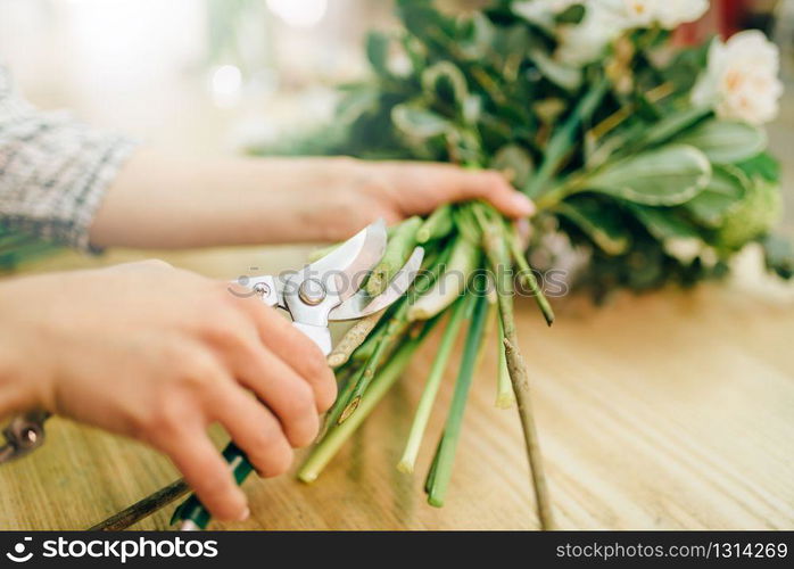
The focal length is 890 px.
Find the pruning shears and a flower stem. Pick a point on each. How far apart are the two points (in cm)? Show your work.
Pruning shears: at (315, 315), depth ≈ 44.6 cm
Flower stem: at (518, 369), depth ≈ 43.2 cm
Gap in the image plane ≈ 10.3 cm
Depth gap = 44.6 − 43.2 = 1.4 cm
Straight-line distance = √(gap in the image plane² + depth gap²) = √(10.3² + 1.4²) = 10.4 cm
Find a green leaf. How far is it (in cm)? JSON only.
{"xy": [654, 176], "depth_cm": 60.1}
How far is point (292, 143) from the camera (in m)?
0.793
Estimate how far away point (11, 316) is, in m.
0.382
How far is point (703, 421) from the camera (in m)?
0.561
